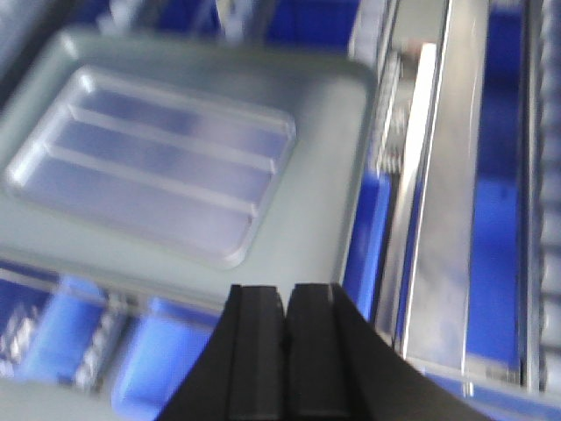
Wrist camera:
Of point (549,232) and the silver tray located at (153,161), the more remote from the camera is the silver tray located at (153,161).
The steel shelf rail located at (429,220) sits 12.3 inches from the camera.
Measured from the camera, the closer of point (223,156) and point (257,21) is point (223,156).
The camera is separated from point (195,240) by 13.4 inches.
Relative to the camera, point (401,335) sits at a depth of 12.0 inches.
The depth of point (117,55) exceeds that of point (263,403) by 15.0 inches.
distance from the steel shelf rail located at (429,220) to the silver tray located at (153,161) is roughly 9.2 inches
